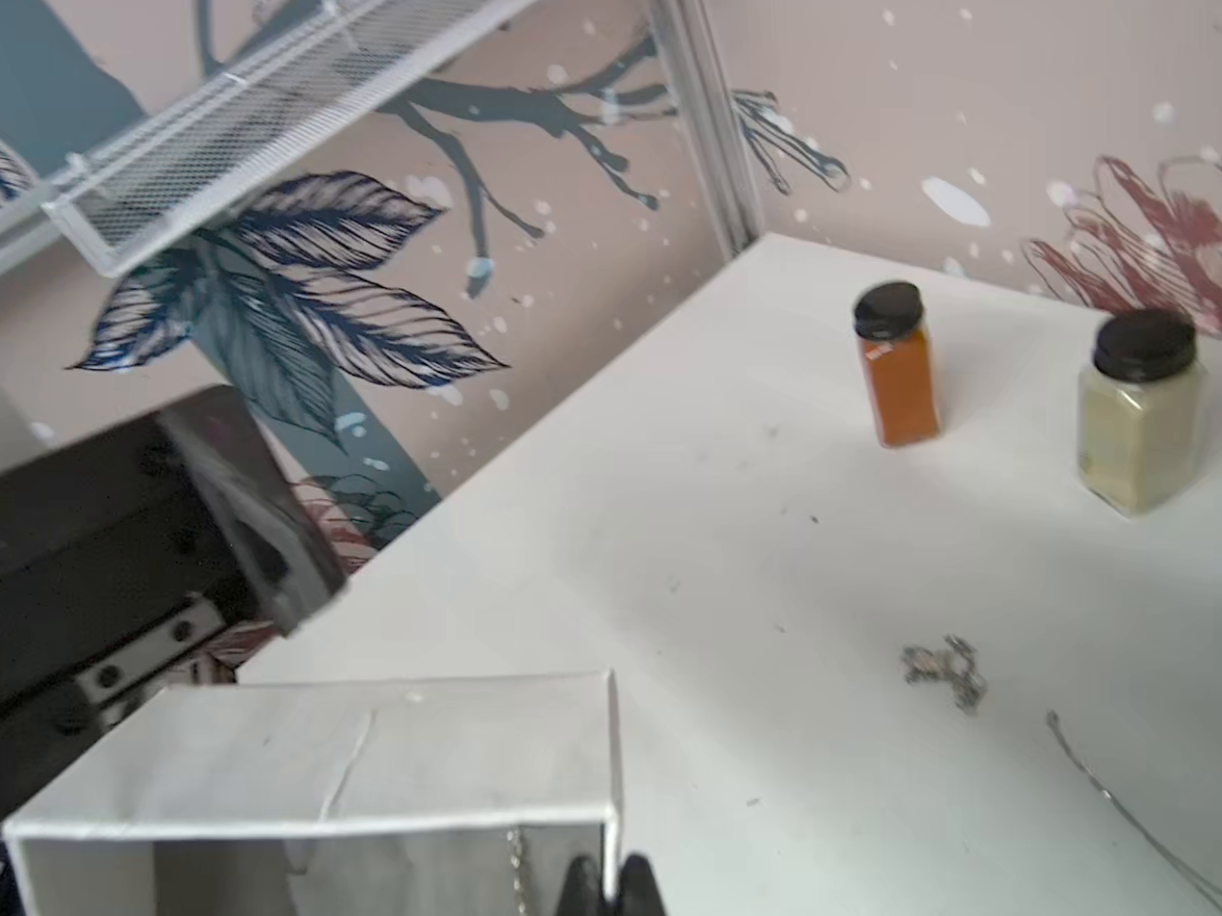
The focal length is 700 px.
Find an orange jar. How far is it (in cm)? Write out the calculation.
Pixel: (894, 345)
Opposite edges: (881, 285), (916, 441)
Size in pixels = √((916 - 881)² + (441 - 285)²) = 160 px
True size ≈ 10.8 cm
Depth = focal length · true size / size in pixels = 700 · 10.8 / 160 = 47.3 cm
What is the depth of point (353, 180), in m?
0.623
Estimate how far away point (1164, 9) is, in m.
0.415
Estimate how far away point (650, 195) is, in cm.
78.0
